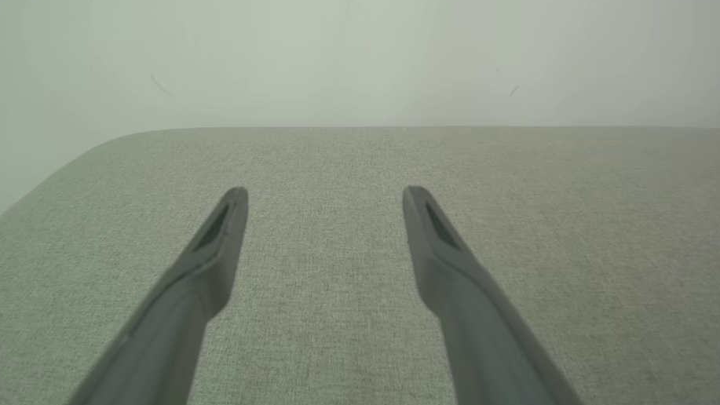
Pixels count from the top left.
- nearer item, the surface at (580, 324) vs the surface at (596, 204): the surface at (580, 324)
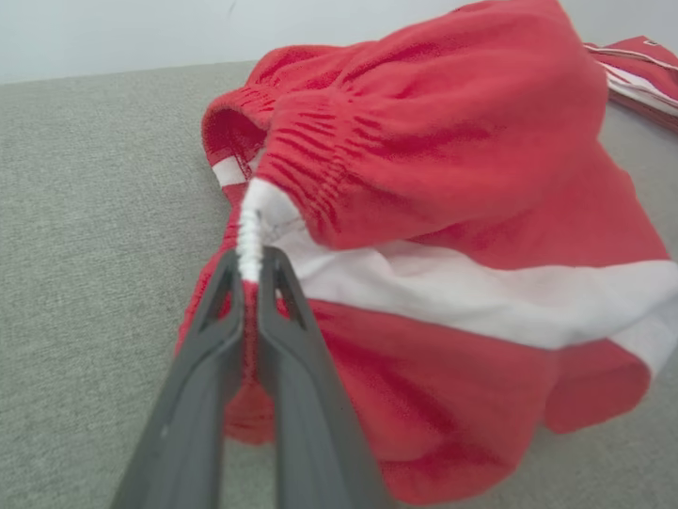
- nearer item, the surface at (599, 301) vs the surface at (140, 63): the surface at (599, 301)
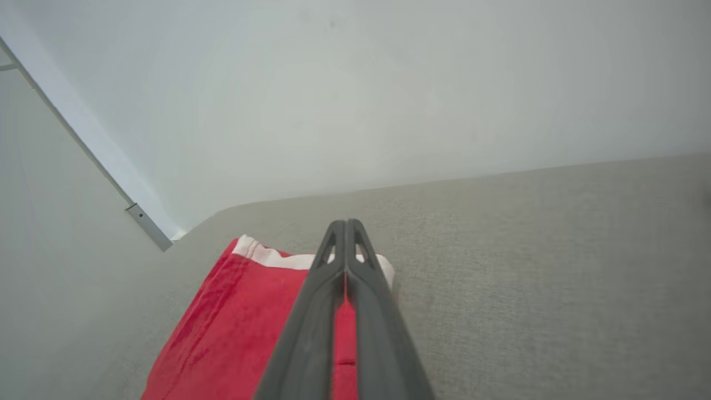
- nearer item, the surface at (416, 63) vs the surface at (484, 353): the surface at (484, 353)
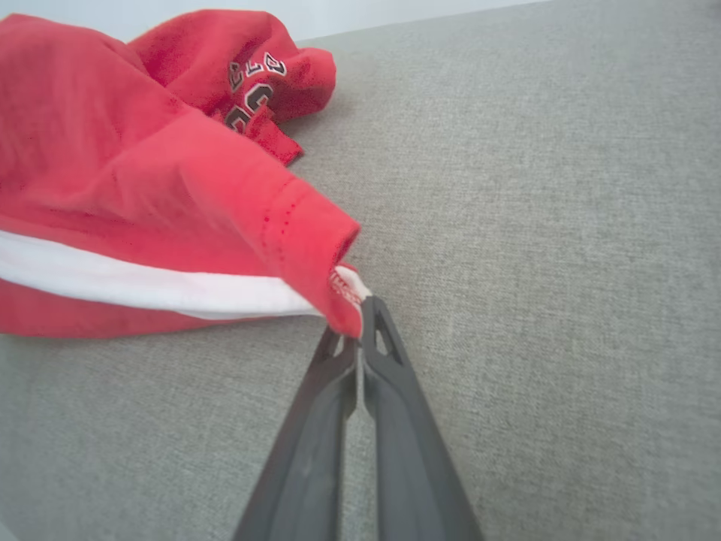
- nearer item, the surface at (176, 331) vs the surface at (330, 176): the surface at (176, 331)
